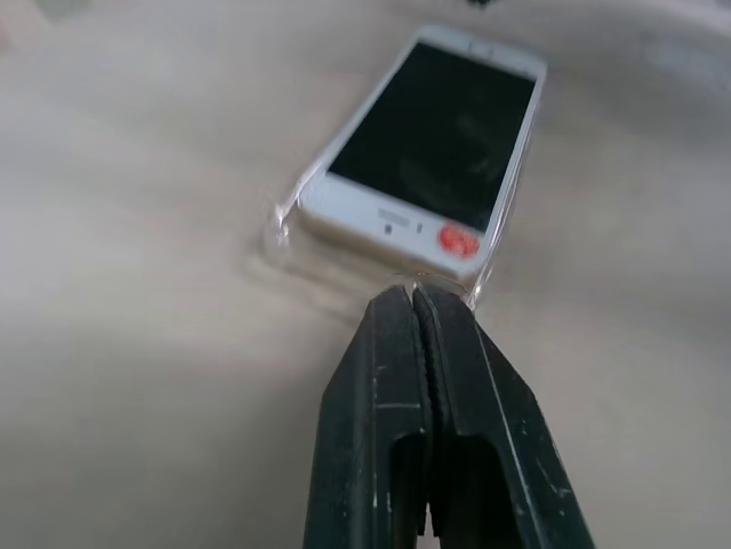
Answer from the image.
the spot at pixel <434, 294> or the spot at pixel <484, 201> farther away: The spot at pixel <484, 201>.
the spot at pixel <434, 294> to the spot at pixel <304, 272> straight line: 43 mm.
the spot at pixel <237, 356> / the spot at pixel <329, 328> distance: 22 mm.
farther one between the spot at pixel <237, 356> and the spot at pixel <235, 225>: The spot at pixel <235, 225>.
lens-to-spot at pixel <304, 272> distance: 115 mm.
